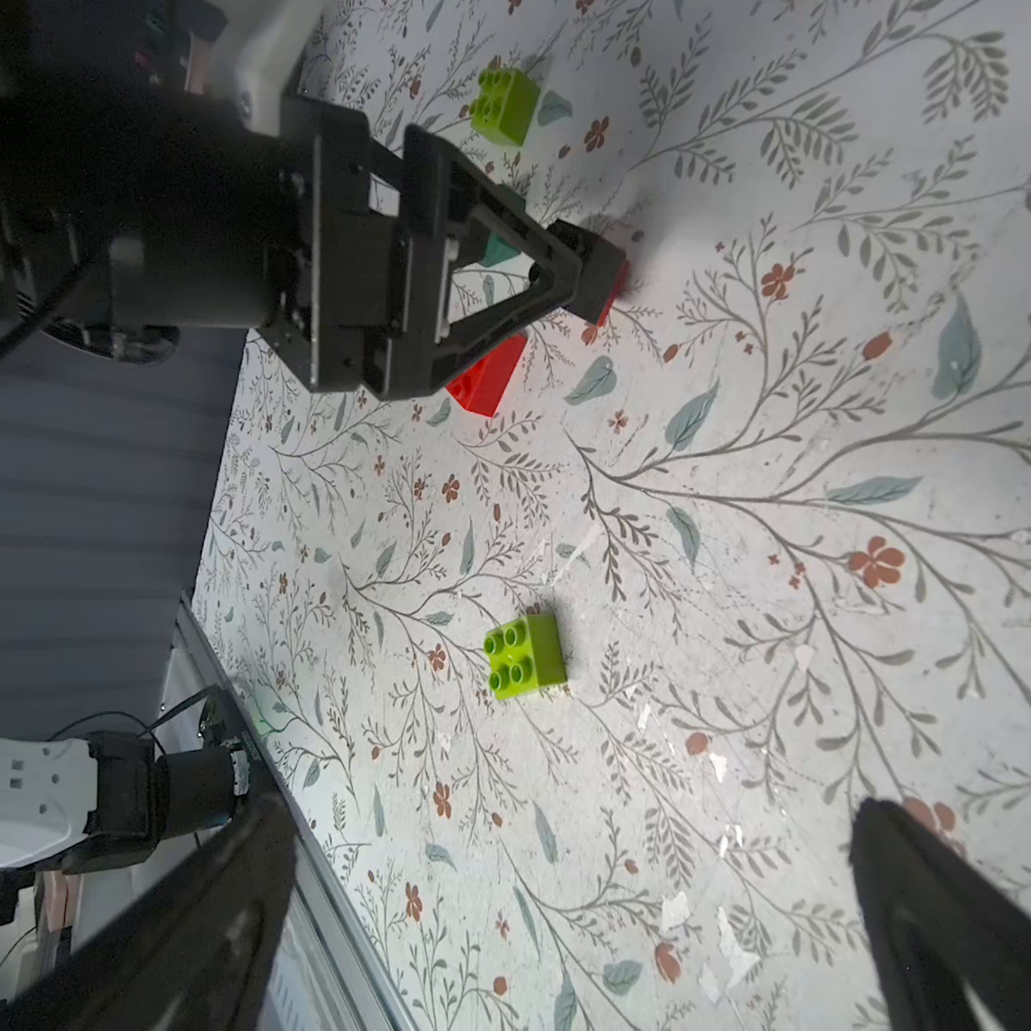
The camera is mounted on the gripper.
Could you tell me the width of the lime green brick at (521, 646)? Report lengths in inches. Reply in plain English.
The lime green brick at (521, 646) is approximately 1.4 in in width.
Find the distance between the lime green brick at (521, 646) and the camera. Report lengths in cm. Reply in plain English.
The lime green brick at (521, 646) is at a depth of 27.5 cm.
